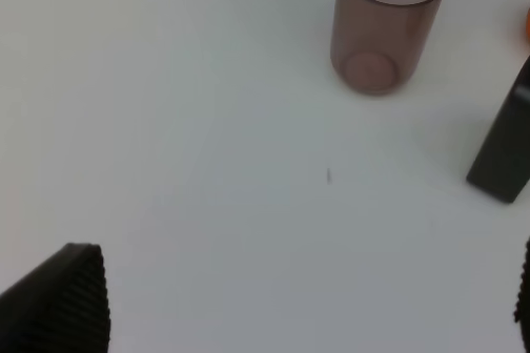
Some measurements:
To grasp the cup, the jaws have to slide right.
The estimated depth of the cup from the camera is 385 millimeters.
